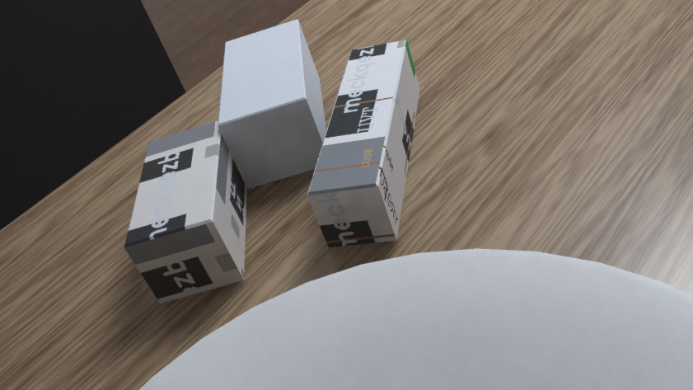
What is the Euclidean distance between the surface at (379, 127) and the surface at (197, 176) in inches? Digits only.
2.7
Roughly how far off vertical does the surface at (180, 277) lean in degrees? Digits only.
0
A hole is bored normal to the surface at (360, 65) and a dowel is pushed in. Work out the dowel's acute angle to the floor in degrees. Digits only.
90
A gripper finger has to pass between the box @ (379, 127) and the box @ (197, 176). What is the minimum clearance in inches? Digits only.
1.3
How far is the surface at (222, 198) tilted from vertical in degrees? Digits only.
0
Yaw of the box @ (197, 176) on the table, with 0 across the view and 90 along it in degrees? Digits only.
85
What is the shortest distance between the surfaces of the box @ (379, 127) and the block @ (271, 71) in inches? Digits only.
0.3
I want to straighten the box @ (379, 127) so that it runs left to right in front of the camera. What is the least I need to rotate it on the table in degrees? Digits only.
81
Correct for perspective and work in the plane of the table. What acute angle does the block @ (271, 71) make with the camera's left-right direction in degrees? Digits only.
84
